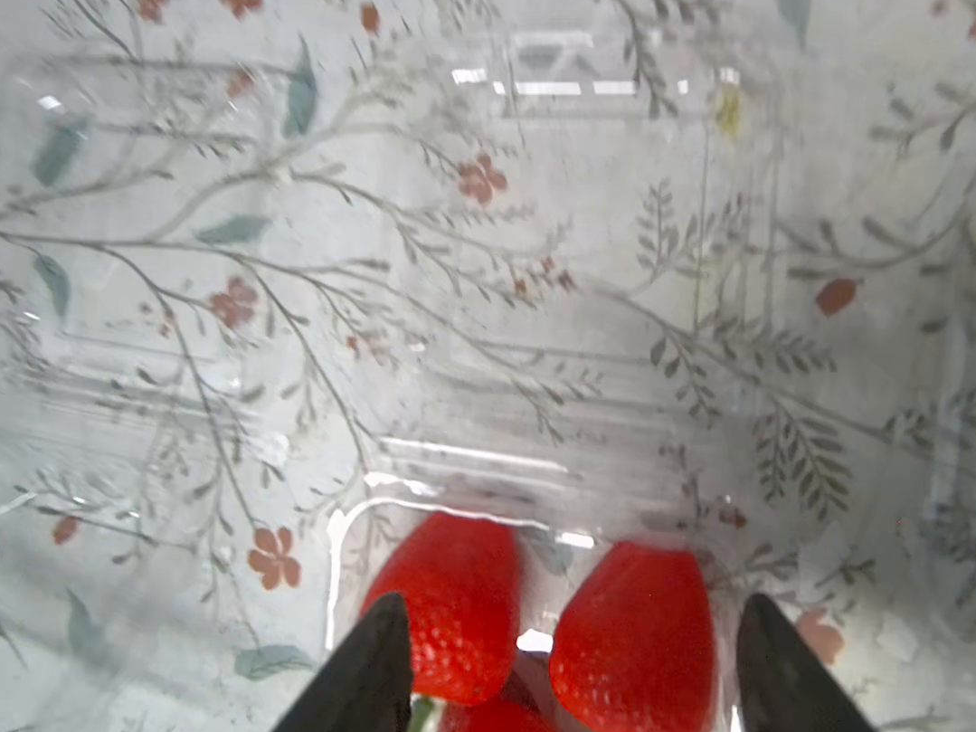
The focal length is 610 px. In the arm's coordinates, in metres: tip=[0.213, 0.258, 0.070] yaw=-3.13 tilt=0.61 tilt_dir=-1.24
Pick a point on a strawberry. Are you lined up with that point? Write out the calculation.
Strawberry: at (633, 641)
Going straight down, the gripper lands at: (638, 516)
Gap right in the picture ≈ 0.003 m
Gap up in the picture ≈ -0.017 m
Picture right, in the arm's axes = (cos(yaw), sin(yaw)) = (cos(-3.13), sin(-3.13)) = (-1.000, -0.012)
Picture up, in the arm's axes = (-sin(yaw), cos(yaw)) = (0.012, -1.000)
Move = gap right × picture right + gap up × picture up = 0.003 × (-1.000, -0.012) + (-0.017) × (0.012, -1.000) = (-0.003, 0.017) m
New position = tip + move = (0.213, 0.258) + (-0.003, 0.017) = (0.210, 0.275) m
Length of the move = √((-0.003)² + 0.017²) = 0.017 m
Lined up (within 0.02 m)? 0.017 < 0.02, so yes
